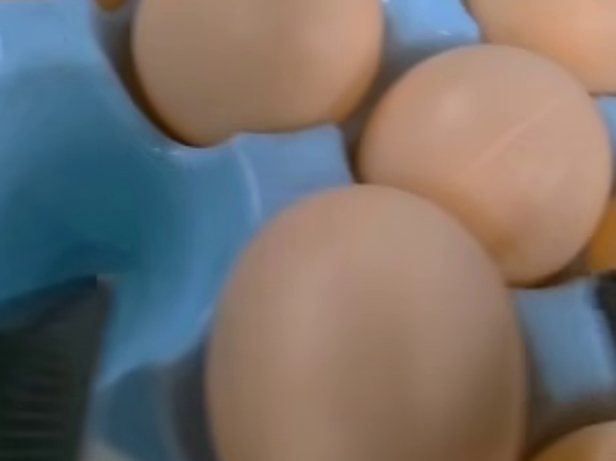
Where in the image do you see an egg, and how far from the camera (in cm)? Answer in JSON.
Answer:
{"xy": [365, 383], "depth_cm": 9.8}

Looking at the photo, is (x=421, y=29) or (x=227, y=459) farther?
(x=421, y=29)

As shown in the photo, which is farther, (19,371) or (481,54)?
(481,54)

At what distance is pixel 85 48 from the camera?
0.13 m

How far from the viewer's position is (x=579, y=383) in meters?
0.12

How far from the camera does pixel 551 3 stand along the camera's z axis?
0.512 ft

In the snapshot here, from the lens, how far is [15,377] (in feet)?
0.23

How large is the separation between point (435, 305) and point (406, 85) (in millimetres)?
49

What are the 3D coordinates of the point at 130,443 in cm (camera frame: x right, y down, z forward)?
(-2.1, 2.6, 9.9)

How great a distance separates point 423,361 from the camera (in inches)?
3.92

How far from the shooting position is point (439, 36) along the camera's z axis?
15.0 cm

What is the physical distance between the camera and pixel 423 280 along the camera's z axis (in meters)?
0.10

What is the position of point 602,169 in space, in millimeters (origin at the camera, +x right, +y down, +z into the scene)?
(49, -10, 134)

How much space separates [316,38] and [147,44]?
2.9 centimetres

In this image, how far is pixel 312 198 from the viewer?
11.5 centimetres

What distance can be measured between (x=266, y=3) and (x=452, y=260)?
56 mm

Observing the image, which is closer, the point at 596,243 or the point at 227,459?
the point at 227,459

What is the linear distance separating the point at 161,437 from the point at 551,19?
0.11m
